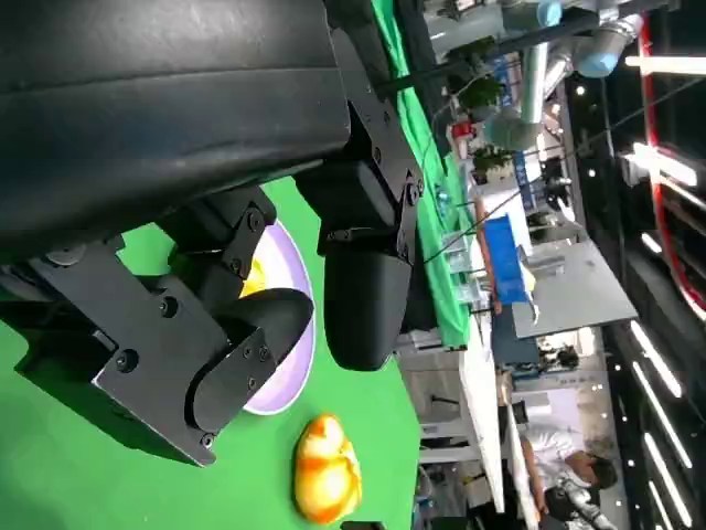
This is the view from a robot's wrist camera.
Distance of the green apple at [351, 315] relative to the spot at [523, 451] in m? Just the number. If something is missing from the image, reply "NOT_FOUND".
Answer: NOT_FOUND
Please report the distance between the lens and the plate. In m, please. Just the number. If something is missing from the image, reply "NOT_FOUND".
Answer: 0.44
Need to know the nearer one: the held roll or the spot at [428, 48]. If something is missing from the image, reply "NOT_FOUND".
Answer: NOT_FOUND
